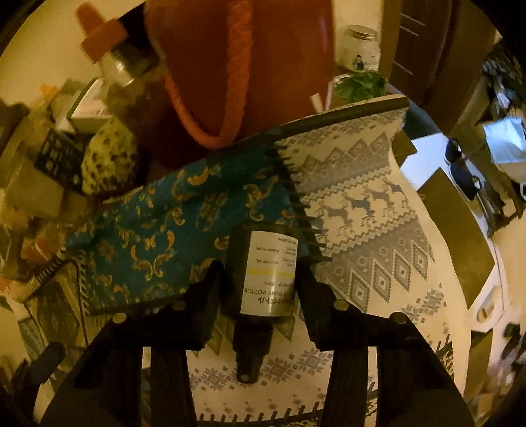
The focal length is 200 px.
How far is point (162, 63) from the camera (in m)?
0.106
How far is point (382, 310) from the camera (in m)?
0.102
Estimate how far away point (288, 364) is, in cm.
10.3
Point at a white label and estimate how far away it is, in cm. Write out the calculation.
Location: (273, 252)
Endpoints: (265, 316), (275, 232)
Apparent size = √((275 - 265)² + (316 - 232)²) = 85 px
Physical size ≈ 4.3 cm
Distance from the camera = focal length × physical size / apparent size = 200 × 4.3 / 85 = 10.1 cm
